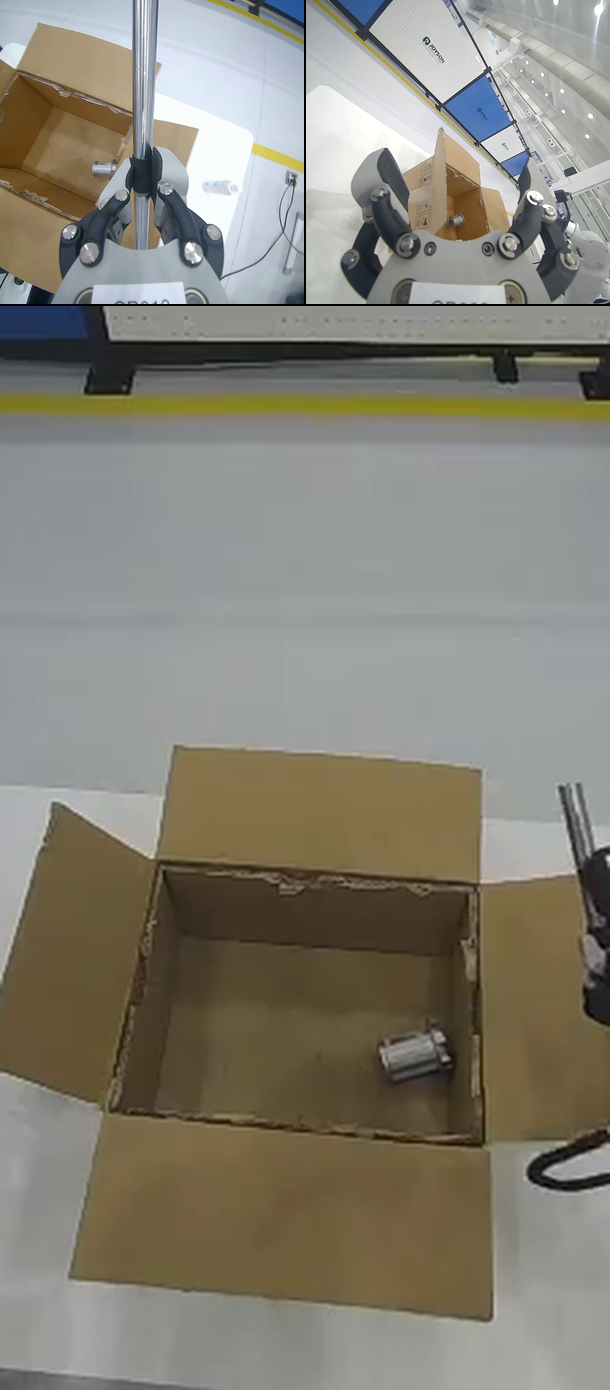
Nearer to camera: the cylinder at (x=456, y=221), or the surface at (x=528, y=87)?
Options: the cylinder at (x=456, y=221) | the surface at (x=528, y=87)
the cylinder at (x=456, y=221)
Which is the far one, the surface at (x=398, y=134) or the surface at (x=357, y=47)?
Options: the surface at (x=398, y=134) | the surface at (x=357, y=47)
the surface at (x=357, y=47)
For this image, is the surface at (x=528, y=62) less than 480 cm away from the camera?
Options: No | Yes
No
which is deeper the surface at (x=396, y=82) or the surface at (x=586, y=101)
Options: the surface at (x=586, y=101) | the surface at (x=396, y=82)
the surface at (x=586, y=101)
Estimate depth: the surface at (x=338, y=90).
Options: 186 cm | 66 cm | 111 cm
111 cm
